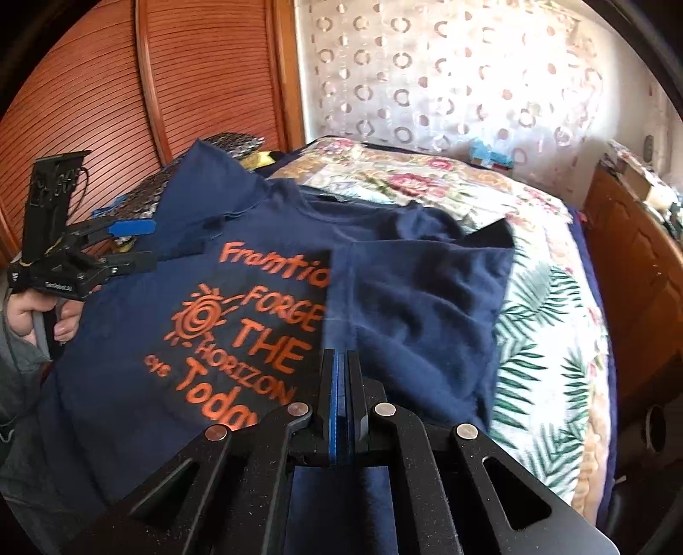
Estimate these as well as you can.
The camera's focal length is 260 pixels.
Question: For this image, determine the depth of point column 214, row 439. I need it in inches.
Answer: 2.4

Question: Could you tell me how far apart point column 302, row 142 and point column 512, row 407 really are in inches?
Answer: 92.7

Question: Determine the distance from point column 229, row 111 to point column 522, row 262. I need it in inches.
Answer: 45.1

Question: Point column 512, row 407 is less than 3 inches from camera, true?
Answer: No.

